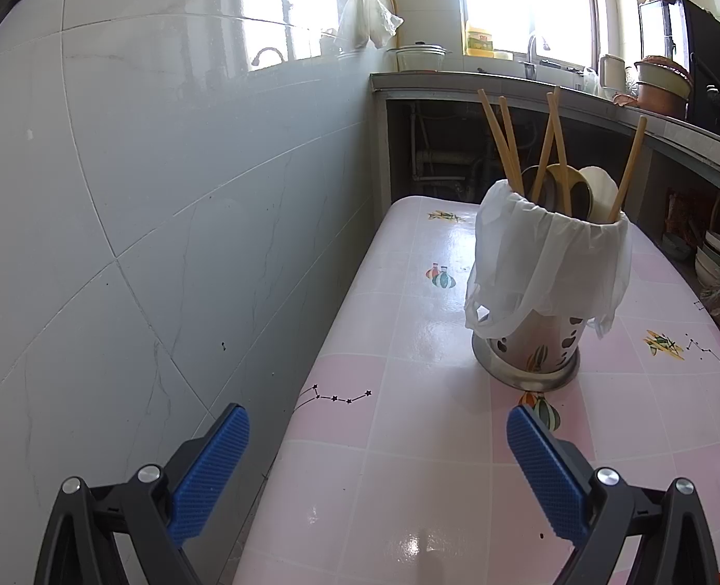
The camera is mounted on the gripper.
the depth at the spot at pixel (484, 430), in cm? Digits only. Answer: 23
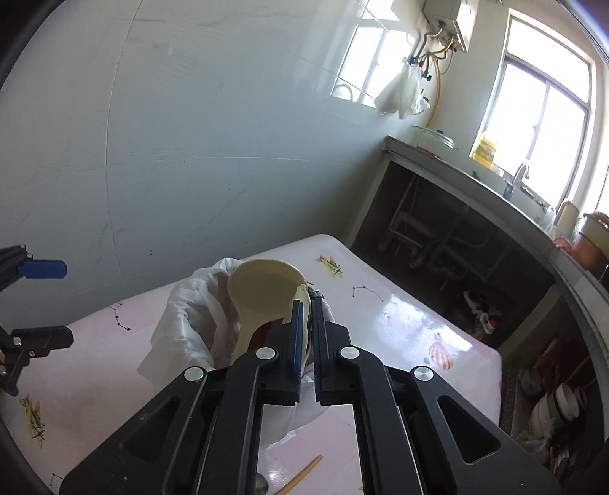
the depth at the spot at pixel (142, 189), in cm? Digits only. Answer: 40
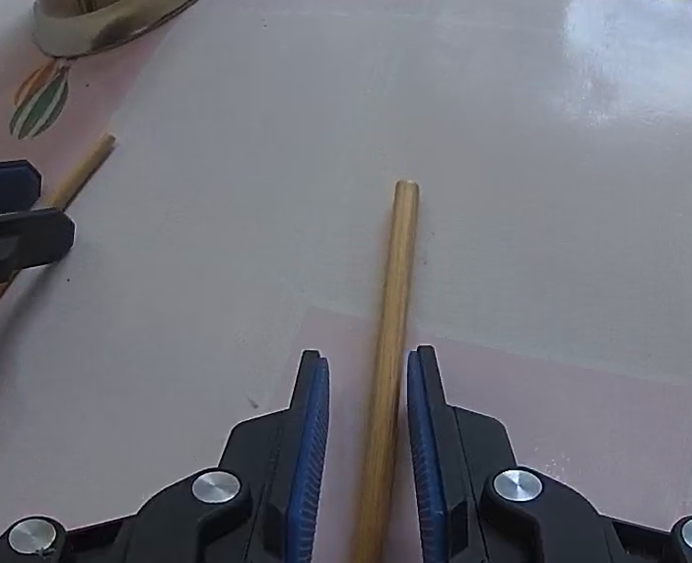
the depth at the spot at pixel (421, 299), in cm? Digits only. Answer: 14
